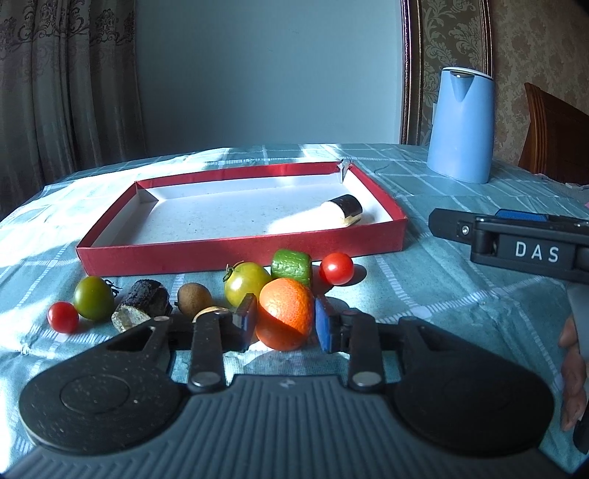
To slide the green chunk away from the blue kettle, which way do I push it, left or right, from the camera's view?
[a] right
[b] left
b
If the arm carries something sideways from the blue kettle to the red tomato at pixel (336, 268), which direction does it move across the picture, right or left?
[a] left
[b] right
a
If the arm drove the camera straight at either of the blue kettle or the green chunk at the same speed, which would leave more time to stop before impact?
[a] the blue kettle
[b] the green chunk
a
